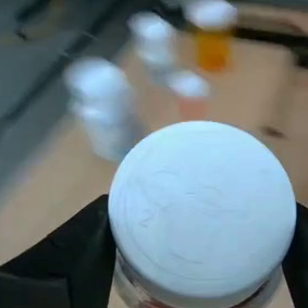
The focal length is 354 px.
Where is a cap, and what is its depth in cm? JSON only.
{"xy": [203, 210], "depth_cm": 8.3}
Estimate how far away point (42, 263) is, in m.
0.07
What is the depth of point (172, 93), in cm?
37.6
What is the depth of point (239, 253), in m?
0.08
